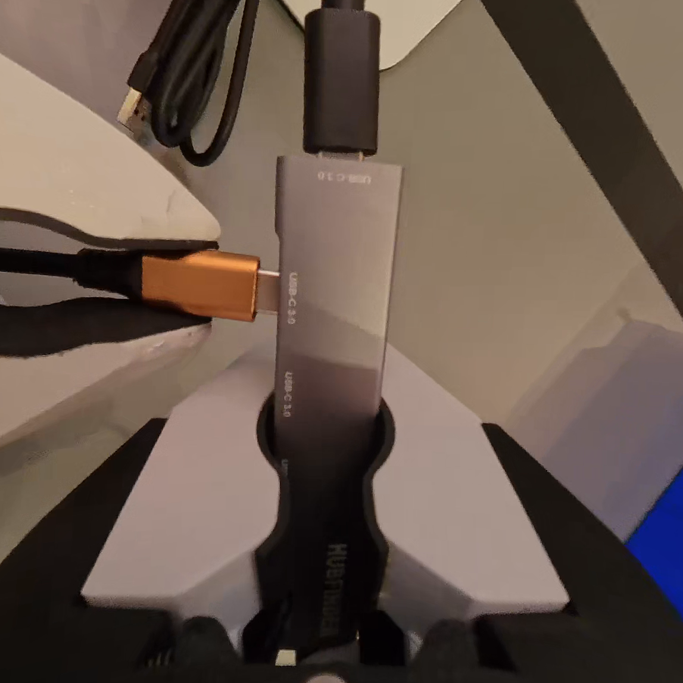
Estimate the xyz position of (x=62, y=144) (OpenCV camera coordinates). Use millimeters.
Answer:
(-39, -27, 68)

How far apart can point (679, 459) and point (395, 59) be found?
0.941ft

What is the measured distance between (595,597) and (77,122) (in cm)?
9.7

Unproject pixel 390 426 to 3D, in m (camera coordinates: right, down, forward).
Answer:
(0.009, 0.017, 0.093)

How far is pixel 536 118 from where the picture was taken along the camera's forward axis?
0.839 feet

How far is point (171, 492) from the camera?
0.076m

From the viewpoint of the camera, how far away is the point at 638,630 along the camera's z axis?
0.194 feet

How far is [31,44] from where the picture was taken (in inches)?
6.92

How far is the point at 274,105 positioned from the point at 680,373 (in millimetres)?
281

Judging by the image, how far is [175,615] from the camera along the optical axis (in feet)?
0.193

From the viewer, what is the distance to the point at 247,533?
69mm

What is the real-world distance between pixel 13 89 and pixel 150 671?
73 millimetres

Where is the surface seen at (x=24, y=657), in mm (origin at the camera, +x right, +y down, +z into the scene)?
(-38, 38, 53)

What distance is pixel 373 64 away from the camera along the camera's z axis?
3.21 inches

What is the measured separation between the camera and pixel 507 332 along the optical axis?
25.5 cm

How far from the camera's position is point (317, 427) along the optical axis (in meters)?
0.093
